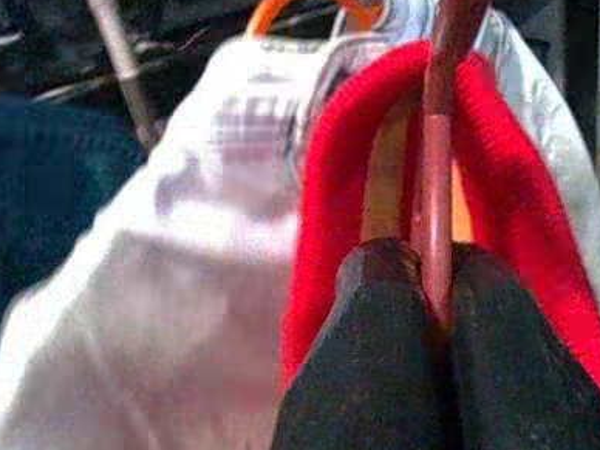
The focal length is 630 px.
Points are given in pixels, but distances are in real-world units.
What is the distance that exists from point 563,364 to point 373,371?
20 millimetres

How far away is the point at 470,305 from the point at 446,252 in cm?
1.2

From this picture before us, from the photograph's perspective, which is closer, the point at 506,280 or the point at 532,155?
the point at 506,280

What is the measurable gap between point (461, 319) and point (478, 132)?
5.3 cm

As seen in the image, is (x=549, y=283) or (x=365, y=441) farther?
(x=549, y=283)

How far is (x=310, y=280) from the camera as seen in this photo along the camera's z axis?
0.13m

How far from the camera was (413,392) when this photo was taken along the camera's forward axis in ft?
0.20

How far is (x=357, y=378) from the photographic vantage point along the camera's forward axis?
0.211 feet

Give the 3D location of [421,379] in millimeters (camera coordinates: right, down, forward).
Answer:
(13, 16, 64)

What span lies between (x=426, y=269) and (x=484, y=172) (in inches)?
1.60

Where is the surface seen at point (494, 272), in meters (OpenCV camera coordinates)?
(0.025, 0.006, 0.078)

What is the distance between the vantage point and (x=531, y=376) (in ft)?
0.20

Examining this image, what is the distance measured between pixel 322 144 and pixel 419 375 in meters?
0.07

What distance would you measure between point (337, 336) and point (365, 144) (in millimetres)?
64

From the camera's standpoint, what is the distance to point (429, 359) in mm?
68

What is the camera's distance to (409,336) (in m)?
0.07

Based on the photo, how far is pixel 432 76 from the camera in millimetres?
101

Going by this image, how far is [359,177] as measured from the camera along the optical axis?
12.9cm

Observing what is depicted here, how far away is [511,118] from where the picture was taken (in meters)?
0.12

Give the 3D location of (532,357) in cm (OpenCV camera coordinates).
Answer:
(2.5, 1.4, 6.4)
